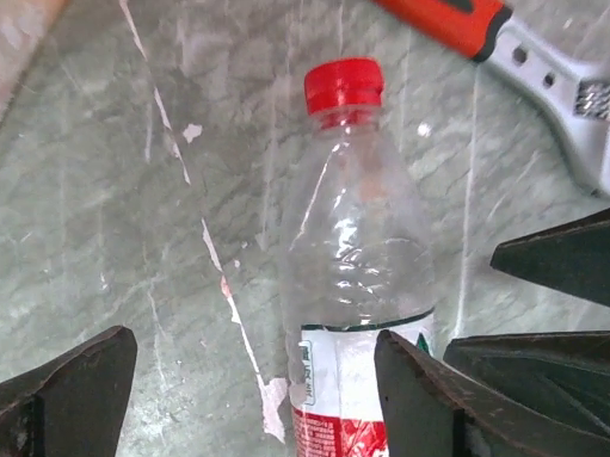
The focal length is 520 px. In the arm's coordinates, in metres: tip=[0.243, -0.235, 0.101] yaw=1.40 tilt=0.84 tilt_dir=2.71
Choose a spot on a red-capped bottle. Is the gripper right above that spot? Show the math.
Red-capped bottle: pixel (355, 245)
Spot straight below the gripper: (206, 300)
Offset right in the picture ≈ 0.051 m
Offset up in the picture ≈ 0.027 m
Picture right, in the arm's axes = (cos(yaw), sin(yaw)) = (cos(1.40), sin(1.40)) = (0.170, 0.985)
Picture up, in the arm's axes = (-sin(yaw), cos(yaw)) = (-0.985, 0.170)
Move = offset right * picture right + offset up * picture up = 0.051 * (0.170, 0.985) + 0.027 * (-0.985, 0.170) = (-0.018, 0.055) m
Goal = tip + move = (0.243, -0.235) + (-0.018, 0.055) = (0.225, -0.180) m
Distance to move = sqrt((-0.018)^2 + 0.055^2) = 0.058 m
Lined up (within 0.02 m)? 0.058 >= 0.02, so no
